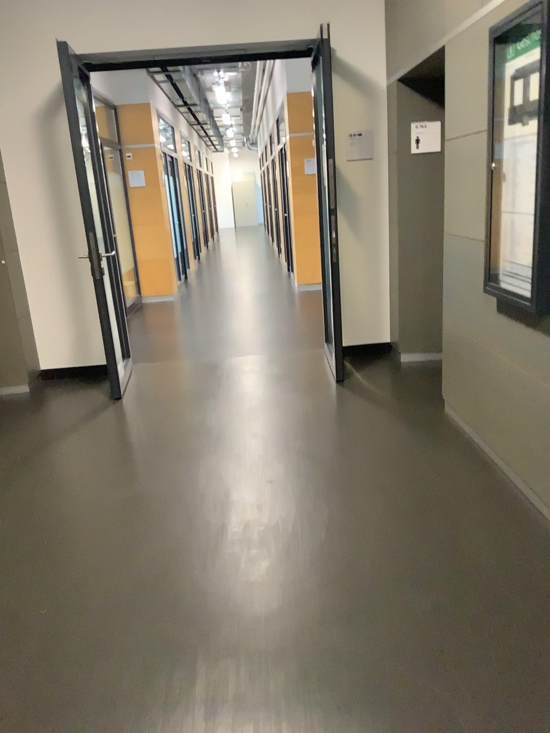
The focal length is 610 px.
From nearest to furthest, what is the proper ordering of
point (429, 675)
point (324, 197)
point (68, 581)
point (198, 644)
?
1. point (429, 675)
2. point (198, 644)
3. point (68, 581)
4. point (324, 197)

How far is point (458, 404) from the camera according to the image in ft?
11.6

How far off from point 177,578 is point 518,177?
2.08 metres

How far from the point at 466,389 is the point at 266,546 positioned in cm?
150

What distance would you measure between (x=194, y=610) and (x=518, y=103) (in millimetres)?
2280

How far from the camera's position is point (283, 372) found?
15.8 feet

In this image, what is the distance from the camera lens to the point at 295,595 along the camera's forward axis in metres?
2.20

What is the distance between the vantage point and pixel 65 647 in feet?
6.63

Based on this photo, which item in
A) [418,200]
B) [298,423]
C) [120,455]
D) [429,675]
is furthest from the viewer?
[418,200]

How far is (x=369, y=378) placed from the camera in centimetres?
455

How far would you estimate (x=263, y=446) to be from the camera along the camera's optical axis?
3.50 m

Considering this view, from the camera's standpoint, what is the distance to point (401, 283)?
479 centimetres

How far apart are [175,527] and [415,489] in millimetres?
1131

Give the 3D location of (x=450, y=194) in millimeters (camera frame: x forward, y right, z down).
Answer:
(3299, 940, -918)

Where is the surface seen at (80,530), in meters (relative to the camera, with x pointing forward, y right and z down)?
(2.73, -0.88, 0.74)

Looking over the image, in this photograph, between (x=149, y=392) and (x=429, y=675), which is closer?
(x=429, y=675)

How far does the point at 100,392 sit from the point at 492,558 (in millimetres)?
3270

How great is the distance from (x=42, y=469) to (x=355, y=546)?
1867 mm

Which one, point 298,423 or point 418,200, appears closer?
point 298,423

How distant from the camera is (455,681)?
1.78 metres

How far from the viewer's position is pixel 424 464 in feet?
10.3

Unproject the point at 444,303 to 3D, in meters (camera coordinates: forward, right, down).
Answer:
(3.68, 1.01, -0.37)

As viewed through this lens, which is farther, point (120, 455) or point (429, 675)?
point (120, 455)
